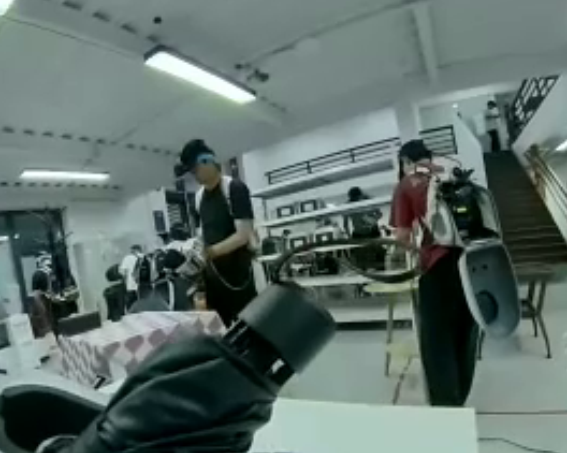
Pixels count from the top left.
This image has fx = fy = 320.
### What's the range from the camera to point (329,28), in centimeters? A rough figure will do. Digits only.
246

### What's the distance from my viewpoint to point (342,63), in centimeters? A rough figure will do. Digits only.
326

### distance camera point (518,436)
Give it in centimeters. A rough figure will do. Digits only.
112

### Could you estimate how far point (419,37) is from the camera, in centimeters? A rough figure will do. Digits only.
260

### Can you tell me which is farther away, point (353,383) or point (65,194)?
point (65,194)

